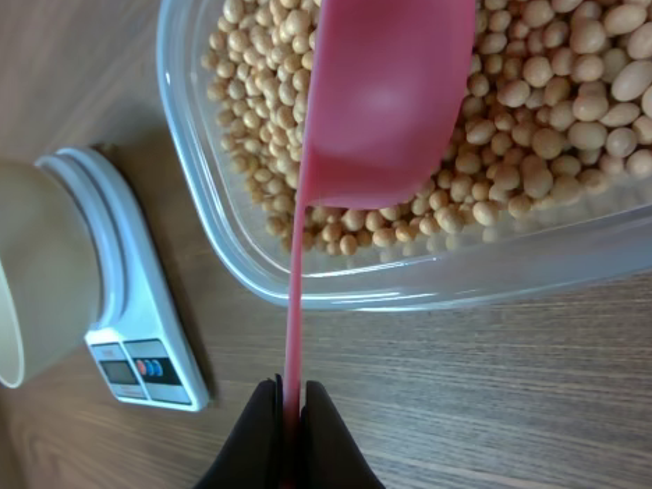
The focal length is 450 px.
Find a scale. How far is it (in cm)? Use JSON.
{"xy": [137, 343], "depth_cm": 34.6}
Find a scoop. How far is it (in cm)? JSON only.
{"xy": [394, 34], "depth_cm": 9.8}
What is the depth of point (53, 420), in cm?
66.2
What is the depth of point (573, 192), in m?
0.108
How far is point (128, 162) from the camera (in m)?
0.330
